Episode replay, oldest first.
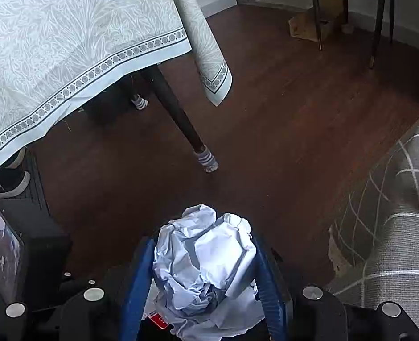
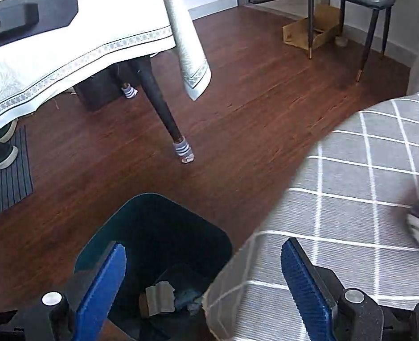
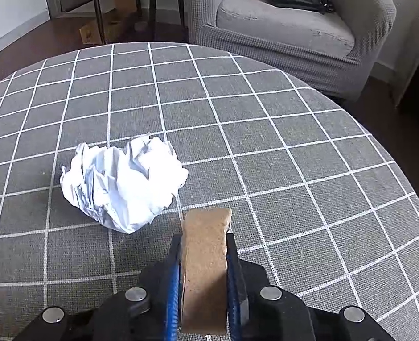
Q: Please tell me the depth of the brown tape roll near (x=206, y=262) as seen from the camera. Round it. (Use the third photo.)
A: Roughly 0.10 m
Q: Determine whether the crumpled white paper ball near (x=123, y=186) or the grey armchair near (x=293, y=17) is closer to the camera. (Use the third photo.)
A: The crumpled white paper ball
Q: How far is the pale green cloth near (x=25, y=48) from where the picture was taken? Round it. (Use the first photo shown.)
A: Roughly 0.33 m
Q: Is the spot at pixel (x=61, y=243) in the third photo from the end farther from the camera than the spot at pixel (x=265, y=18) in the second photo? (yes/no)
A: No
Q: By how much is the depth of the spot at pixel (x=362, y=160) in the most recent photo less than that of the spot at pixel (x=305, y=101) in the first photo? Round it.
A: 0.82 m
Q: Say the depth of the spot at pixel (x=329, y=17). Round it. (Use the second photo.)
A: Roughly 1.39 m
